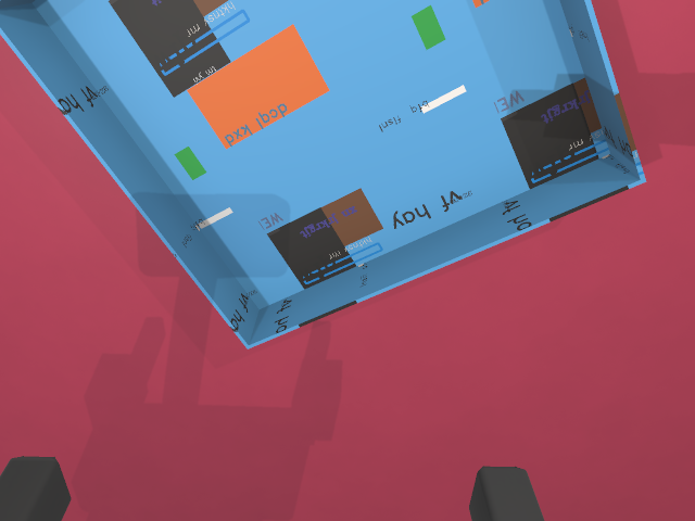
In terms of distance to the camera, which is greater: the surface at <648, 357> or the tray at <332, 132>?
The surface at <648, 357> is the more distant one.
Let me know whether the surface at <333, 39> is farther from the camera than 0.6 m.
No.
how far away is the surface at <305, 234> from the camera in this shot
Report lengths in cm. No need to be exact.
I'd estimate 40 cm.
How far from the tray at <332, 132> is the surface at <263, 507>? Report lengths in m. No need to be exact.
roughly 0.41 m
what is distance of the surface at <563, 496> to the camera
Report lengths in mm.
Roughly 539 mm.
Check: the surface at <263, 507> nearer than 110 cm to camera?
Yes.
